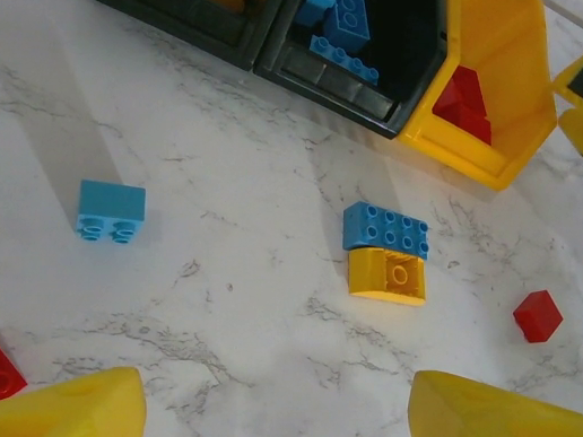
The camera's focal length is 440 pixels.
Would the red lego at (537, 315) have a smaller row number than the light blue brick at (346, 27) in an image array where row 0 is the top? Answer in JSON. Answer: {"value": "no"}
To push the light blue brick at (346, 27) closer to the red lego at (537, 315), which way in the camera image should the gripper shove it, left or right? Answer in JSON. Answer: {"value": "right"}
Knock the red lego at (537, 315) into the light blue brick at (346, 27): which way does the light blue brick at (346, 27) go on camera, left or right? Answer in JSON. Answer: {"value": "left"}
